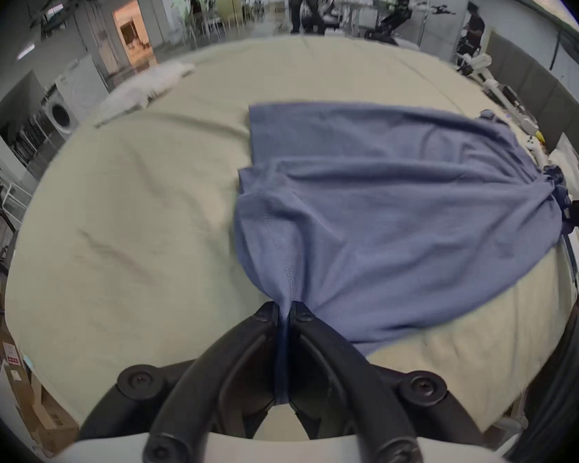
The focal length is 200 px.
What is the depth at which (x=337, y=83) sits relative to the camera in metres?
0.272

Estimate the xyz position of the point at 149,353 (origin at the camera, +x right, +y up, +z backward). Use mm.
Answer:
(-115, -103, -116)

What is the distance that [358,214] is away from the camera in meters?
0.180

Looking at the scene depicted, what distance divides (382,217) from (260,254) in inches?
4.72

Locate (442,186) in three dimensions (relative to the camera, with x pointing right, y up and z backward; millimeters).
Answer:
(189, 52, -190)

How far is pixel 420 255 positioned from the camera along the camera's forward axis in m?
0.162

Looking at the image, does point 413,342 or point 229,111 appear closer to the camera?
point 413,342

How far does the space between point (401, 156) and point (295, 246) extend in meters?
0.159

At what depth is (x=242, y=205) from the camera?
0.173 m

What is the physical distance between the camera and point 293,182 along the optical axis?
0.625 ft

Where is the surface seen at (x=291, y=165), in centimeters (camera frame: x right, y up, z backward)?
(0.2, 6.8, -19.6)

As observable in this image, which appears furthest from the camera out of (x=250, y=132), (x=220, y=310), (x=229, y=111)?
(x=229, y=111)

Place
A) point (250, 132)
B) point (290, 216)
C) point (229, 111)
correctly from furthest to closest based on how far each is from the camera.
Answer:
point (229, 111) > point (250, 132) > point (290, 216)

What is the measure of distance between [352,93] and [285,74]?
137mm

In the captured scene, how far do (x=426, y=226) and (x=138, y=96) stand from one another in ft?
1.957

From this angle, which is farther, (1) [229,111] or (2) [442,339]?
(1) [229,111]

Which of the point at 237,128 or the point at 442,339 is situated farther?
the point at 237,128

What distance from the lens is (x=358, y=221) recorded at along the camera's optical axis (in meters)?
0.176

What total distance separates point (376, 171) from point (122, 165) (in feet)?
1.123

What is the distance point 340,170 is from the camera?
0.626 ft

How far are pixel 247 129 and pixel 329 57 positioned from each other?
36.2 cm

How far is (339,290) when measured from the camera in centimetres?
15.0

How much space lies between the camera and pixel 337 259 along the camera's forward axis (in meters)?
0.158
